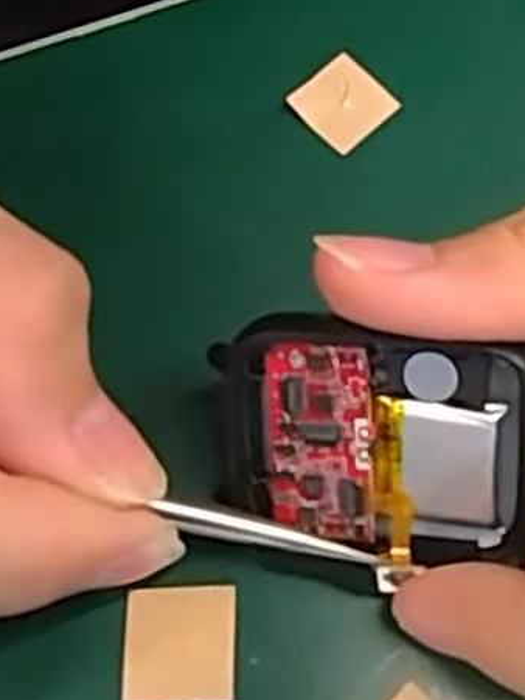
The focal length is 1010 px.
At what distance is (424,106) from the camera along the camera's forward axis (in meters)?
0.179

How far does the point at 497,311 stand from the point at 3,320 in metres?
0.059

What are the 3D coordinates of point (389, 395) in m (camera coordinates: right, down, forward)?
(0.017, 0.006, 0.137)

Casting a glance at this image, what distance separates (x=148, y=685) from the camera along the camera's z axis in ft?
0.493

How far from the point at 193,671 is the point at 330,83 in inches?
3.95

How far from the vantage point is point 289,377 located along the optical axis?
142 mm

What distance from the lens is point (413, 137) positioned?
177 mm

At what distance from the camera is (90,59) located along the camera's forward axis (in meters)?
0.188

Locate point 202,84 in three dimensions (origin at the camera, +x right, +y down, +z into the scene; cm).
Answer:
(-1.1, -5.0, 18.6)

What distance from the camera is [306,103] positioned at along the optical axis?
0.590 feet

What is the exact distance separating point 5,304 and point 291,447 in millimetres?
46

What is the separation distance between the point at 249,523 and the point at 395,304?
1.45 inches

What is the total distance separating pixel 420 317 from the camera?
130mm

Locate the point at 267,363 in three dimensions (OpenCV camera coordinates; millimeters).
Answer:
(1, 2, 142)

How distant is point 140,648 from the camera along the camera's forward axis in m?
0.152

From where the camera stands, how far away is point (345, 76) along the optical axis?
0.181m
